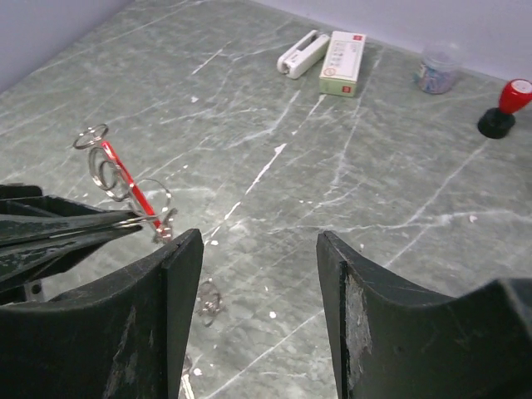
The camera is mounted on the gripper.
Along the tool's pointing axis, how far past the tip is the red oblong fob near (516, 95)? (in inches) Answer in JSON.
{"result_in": 10.5}

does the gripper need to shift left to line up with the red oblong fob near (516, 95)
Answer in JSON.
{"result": false}

